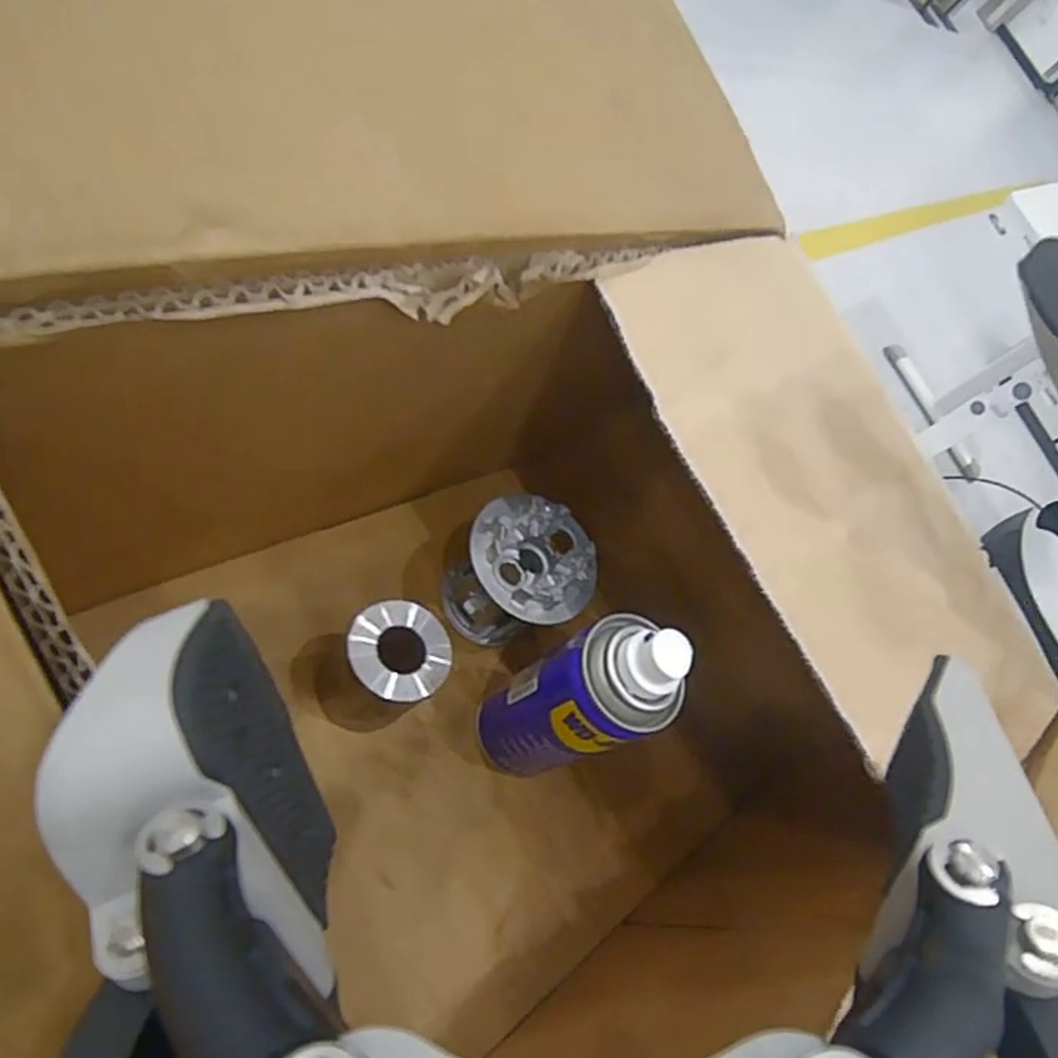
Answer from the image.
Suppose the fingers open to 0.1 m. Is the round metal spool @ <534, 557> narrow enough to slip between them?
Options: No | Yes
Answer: Yes
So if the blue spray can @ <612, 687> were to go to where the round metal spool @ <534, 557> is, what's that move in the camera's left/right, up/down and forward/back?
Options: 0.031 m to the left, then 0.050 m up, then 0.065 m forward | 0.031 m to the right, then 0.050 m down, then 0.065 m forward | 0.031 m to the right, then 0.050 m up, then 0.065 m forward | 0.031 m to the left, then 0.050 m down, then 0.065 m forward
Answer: 0.031 m to the left, then 0.050 m up, then 0.065 m forward
